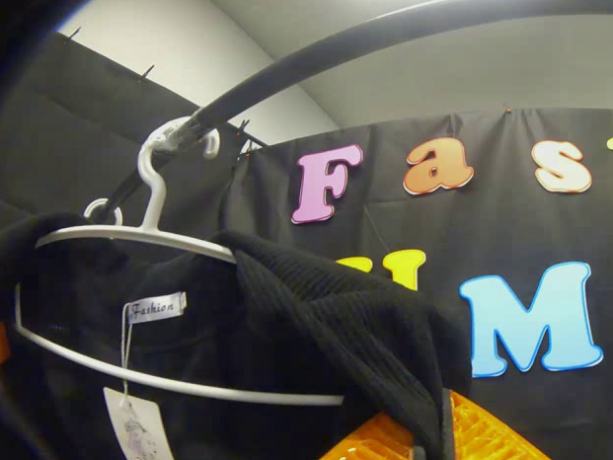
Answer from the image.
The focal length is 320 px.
Distance, the spot at pixel <461, 91> to the rail at <443, 24>?
Answer: 2.53 metres
Distance, the spot at pixel <203, 83> to the spot at pixel <403, 255>?
Answer: 1.95 metres
Distance, the spot at pixel <175, 299> to the spot at pixel <303, 145>?
Answer: 1.21 metres
